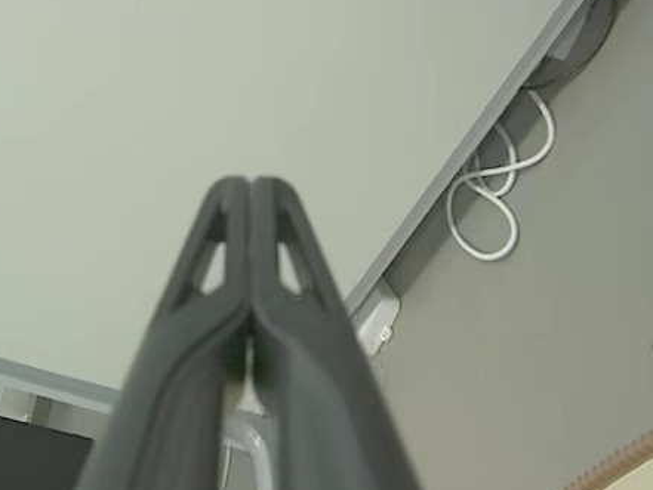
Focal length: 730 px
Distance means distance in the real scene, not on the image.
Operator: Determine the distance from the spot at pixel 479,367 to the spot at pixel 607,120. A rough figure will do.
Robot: about 0.30 m
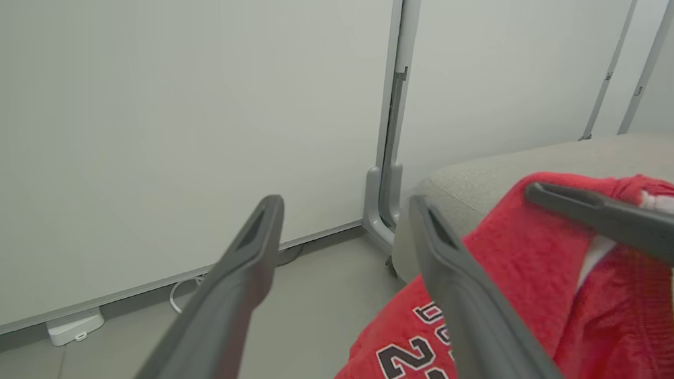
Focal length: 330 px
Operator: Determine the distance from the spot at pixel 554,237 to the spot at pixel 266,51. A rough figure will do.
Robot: about 0.60 m
